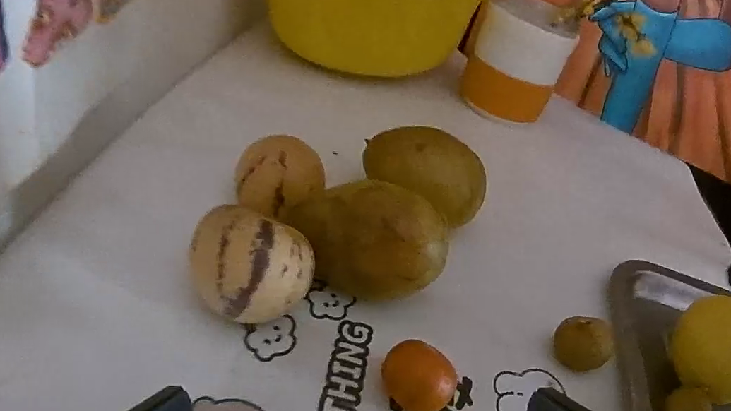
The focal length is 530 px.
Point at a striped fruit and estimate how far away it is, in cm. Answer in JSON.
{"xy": [251, 267], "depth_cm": 18.2}
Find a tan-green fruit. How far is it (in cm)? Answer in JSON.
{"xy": [427, 162], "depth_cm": 25.5}
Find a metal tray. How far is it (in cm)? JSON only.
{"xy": [651, 296], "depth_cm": 29.3}
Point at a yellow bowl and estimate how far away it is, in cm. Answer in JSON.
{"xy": [337, 21], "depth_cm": 34.8}
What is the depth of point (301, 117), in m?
0.34
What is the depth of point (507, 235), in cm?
30.5
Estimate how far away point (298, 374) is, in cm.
20.0
